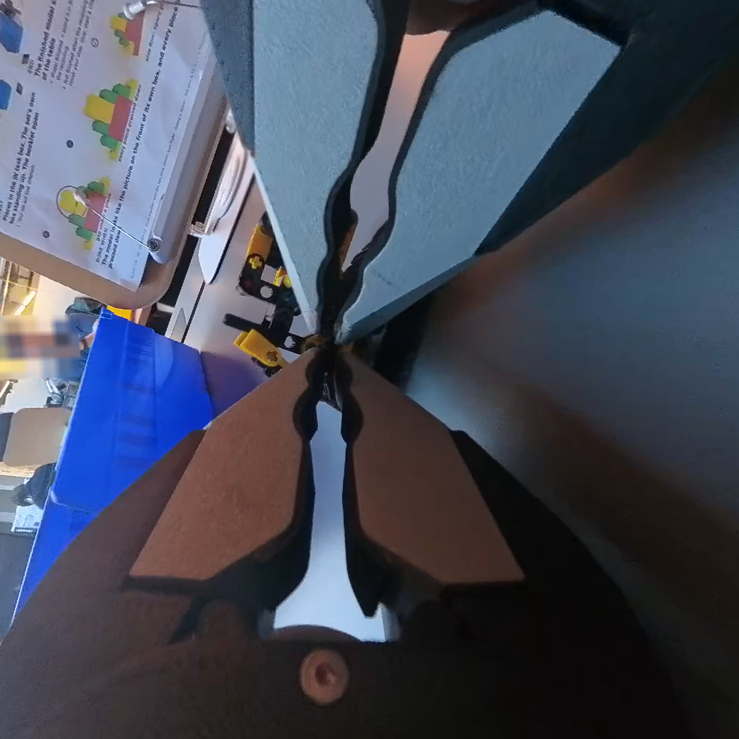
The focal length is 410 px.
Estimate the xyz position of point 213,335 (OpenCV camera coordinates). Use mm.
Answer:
(-166, -34, 415)

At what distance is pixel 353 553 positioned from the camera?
2.80 inches

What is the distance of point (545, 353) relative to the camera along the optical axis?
12.0cm

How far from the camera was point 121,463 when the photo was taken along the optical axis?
8.70 inches

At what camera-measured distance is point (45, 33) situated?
350mm

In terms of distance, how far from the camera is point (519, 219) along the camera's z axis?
3.63 inches

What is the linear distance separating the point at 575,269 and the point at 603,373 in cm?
3.2

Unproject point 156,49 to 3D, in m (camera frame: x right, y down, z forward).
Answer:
(-0.189, -0.277, 0.356)

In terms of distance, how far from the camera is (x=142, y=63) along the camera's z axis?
0.358 metres

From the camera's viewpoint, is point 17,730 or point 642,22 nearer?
point 17,730

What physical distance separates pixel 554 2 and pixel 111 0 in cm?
45.9

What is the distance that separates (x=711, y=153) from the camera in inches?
4.05

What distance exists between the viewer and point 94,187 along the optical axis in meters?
0.372

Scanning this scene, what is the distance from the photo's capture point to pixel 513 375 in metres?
0.125

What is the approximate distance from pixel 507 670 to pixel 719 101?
128mm

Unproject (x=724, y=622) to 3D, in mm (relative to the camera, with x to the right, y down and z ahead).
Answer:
(62, 46, 77)

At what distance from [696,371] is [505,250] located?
0.067 m

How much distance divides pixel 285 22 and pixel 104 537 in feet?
0.322

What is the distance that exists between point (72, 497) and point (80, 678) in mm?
174
